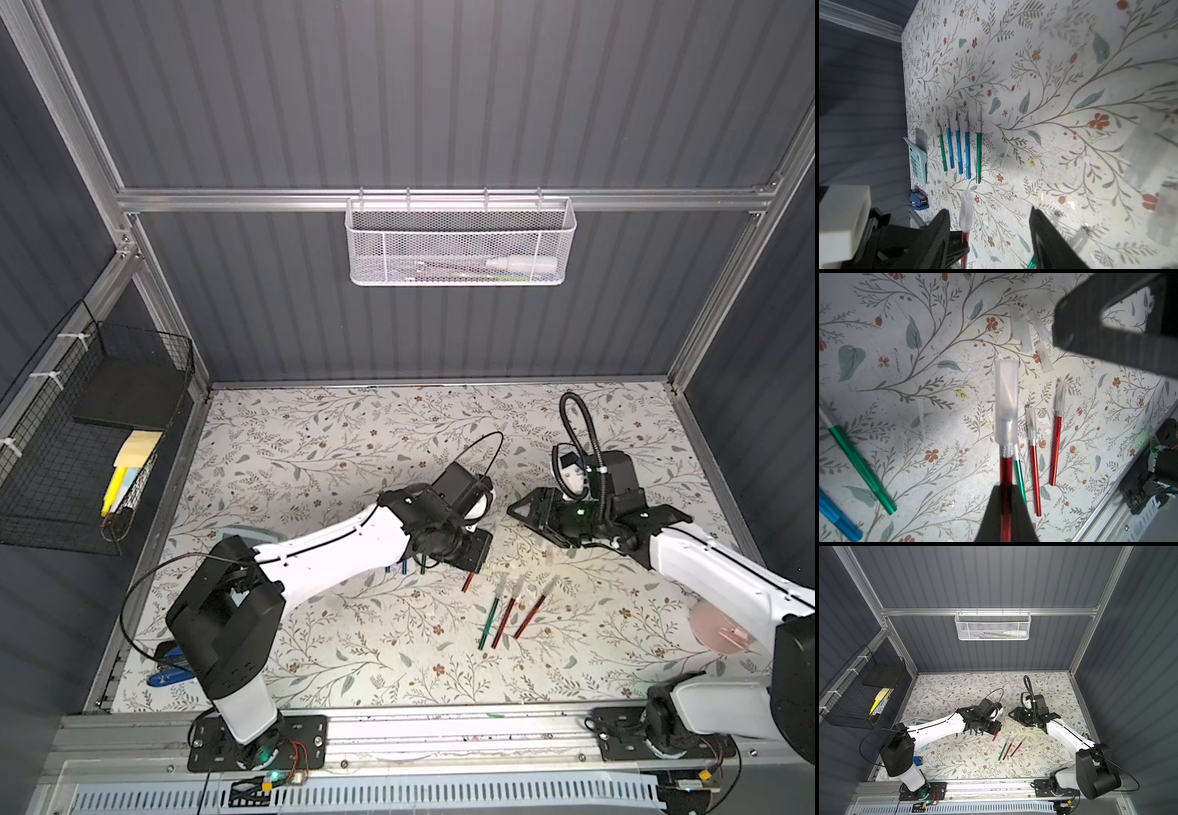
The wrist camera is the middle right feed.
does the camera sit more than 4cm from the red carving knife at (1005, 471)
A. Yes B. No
A.
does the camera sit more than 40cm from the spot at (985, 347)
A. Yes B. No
B.
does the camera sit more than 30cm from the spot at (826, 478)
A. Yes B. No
B.
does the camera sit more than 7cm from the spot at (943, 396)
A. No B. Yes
B.
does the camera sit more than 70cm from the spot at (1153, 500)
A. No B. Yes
A.
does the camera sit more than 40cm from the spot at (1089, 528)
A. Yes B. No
B.
